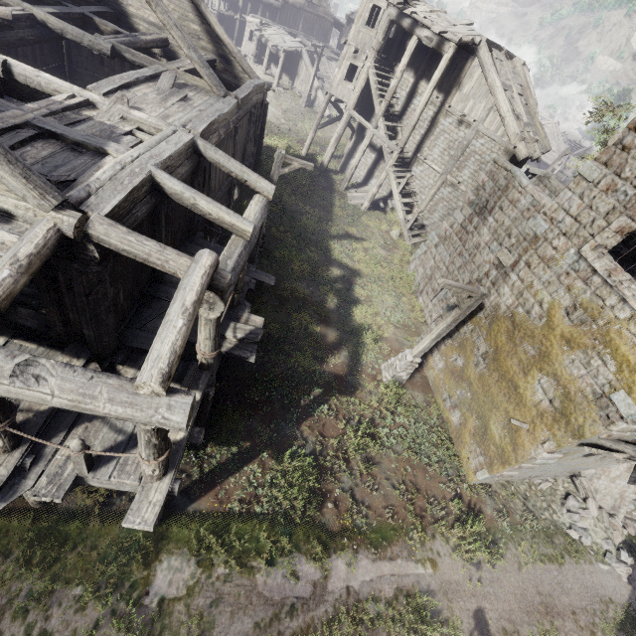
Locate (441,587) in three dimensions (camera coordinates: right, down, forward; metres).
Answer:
(3.26, 7.12, 8.39)

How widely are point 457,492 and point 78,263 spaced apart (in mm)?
12014

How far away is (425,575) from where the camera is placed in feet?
27.7

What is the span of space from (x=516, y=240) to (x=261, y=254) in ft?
34.0

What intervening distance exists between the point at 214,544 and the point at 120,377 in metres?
5.38

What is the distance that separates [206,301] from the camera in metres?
6.26

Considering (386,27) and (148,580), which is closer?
(148,580)

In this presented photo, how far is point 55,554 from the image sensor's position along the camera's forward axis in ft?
21.6

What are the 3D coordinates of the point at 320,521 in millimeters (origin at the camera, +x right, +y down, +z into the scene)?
(68, 5587, 8742)

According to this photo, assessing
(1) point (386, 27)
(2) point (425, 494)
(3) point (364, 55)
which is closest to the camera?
(2) point (425, 494)

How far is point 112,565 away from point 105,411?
4.84 meters

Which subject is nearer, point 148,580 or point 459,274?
point 148,580

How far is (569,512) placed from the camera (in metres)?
10.9

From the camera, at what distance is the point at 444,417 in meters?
12.1

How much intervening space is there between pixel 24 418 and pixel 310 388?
25.5 ft

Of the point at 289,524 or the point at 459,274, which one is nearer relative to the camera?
the point at 289,524

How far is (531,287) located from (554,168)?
178 ft

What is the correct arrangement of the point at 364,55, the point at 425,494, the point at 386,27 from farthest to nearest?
1. the point at 364,55
2. the point at 386,27
3. the point at 425,494

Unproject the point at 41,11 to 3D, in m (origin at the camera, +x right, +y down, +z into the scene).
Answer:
(-8.93, -9.90, 10.27)

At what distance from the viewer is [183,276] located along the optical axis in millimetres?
5273

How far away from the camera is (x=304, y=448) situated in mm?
10070

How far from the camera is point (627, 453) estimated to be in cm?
752

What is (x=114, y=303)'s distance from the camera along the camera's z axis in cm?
671
